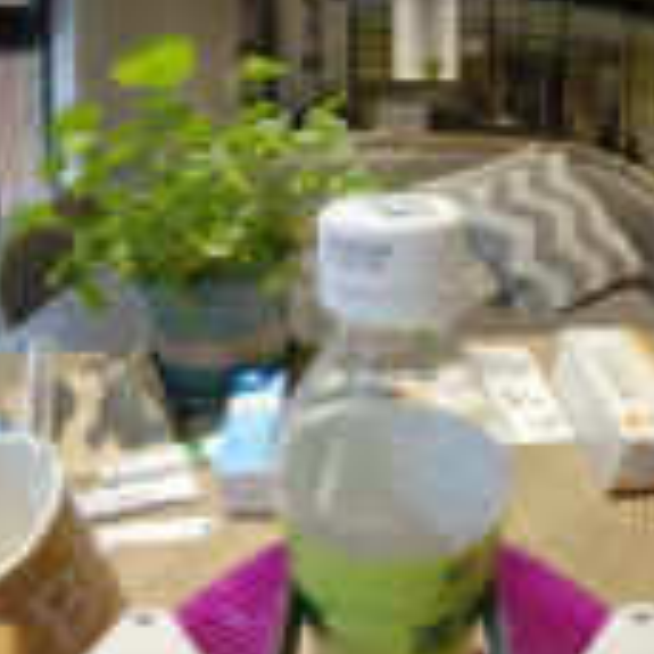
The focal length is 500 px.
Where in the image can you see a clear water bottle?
(389, 486)

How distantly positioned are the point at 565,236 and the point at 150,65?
3.392 feet

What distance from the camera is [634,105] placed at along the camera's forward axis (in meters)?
4.810

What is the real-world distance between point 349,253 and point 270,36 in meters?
4.452

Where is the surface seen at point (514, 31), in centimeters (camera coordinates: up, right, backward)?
(361.1, 210.8, -488.7)

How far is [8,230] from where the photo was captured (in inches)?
12.44

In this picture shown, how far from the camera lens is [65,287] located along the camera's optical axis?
4.098 ft

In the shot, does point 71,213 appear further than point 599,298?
Yes

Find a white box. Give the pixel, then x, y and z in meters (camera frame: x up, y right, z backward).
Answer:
(628, 406), at (-0.054, 0.206, -0.295)

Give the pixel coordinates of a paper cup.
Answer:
(2, 548)

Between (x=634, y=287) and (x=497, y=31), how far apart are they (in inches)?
210.44

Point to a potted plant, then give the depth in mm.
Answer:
[201, 201], 325 mm

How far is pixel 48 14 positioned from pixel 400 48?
394.3 centimetres

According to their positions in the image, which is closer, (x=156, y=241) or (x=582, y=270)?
(x=156, y=241)

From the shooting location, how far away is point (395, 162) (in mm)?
1260

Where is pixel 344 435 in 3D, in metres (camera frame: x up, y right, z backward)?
(-0.019, 0.003, -0.089)

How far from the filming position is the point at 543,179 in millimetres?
1132

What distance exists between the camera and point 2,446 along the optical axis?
181mm

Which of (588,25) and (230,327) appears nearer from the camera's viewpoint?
(230,327)

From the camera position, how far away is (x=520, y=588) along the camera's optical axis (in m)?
0.105

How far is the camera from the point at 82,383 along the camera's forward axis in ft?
1.277
